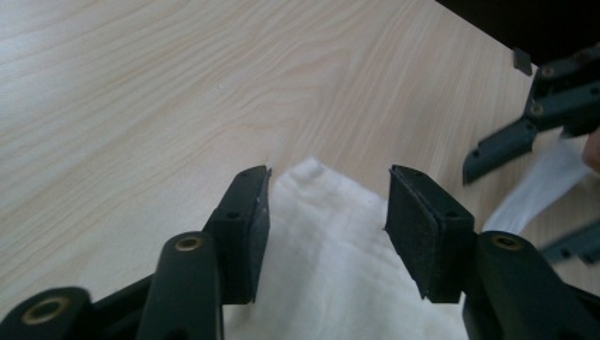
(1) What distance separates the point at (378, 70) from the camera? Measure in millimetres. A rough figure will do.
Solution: 239 millimeters
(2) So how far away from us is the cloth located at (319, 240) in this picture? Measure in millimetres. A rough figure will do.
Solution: 146 millimeters
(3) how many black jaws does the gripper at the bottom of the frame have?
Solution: It has two black jaws.
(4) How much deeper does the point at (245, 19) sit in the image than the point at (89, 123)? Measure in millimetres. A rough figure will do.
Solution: 78 millimeters
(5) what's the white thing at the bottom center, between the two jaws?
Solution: a white cloth
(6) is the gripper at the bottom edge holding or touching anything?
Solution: Its jaws are open around a piece of white cloth, with no firm grip on it visible.
